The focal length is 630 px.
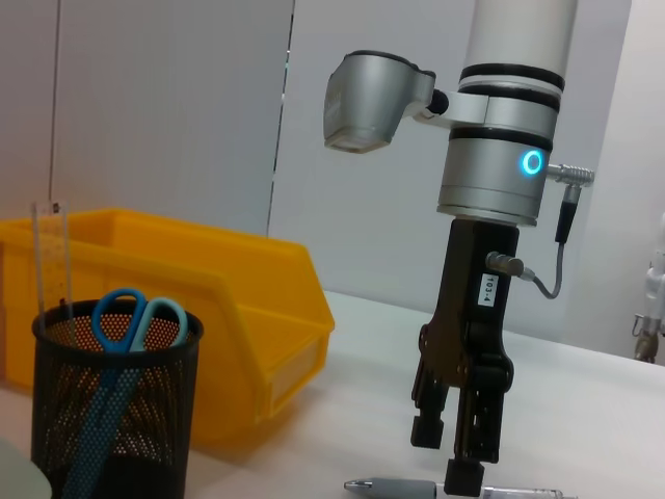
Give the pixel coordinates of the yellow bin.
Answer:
[240, 313]

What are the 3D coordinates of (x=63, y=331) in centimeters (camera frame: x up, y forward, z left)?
(-4.2, 34.1, 13.9)

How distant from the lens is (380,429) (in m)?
0.480

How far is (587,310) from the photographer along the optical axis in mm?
2350

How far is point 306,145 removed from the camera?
2.748 feet

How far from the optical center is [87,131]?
0.512m

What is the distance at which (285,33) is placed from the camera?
2.638 ft

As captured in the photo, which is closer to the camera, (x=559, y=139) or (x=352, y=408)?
(x=352, y=408)

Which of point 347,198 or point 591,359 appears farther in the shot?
point 347,198

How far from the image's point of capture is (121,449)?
308 mm

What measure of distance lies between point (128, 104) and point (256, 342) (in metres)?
0.234

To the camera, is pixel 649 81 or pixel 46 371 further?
pixel 649 81

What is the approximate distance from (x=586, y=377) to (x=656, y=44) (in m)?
1.863

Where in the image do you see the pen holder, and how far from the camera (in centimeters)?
(115, 406), 29.9 centimeters

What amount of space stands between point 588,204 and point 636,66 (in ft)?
5.518

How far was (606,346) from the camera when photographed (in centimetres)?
235.7

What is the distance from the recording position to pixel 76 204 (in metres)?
0.516

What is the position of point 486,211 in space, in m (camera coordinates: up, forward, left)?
(0.020, 0.316, -0.081)

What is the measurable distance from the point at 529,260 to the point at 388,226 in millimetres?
180
